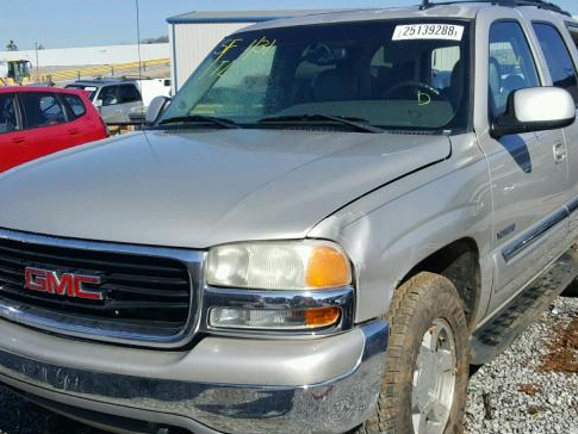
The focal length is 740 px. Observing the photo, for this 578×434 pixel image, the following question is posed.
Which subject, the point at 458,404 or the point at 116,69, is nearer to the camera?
the point at 458,404

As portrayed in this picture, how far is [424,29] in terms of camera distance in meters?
3.67

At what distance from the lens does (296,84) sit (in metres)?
3.79

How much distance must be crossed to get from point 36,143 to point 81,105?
1.33 m

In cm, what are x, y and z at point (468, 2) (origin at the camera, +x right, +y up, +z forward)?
(97, 115, 402)

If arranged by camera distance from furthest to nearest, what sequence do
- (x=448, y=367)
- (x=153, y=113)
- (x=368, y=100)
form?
(x=153, y=113) → (x=368, y=100) → (x=448, y=367)

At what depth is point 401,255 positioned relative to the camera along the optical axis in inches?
97.7

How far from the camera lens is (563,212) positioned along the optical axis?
4.33 m

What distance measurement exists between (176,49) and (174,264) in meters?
25.2

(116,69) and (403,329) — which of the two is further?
(116,69)

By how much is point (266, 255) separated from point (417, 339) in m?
0.68

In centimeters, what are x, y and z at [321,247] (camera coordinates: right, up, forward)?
(10, -9, 225)

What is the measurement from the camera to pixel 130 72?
5557 centimetres

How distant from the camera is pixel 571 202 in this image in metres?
4.50

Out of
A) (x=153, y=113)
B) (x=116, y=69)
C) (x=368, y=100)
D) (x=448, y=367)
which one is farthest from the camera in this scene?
(x=116, y=69)

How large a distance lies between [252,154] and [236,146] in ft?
0.68

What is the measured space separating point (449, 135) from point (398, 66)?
59cm

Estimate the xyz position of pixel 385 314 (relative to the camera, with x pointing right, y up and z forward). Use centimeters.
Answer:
(32, -32, 245)

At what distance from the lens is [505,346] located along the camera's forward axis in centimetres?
342

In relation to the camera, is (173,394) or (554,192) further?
(554,192)

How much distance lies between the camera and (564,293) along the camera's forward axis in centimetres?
543

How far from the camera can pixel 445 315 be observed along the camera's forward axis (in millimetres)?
2814

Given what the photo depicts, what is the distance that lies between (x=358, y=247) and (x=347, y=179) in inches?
14.3
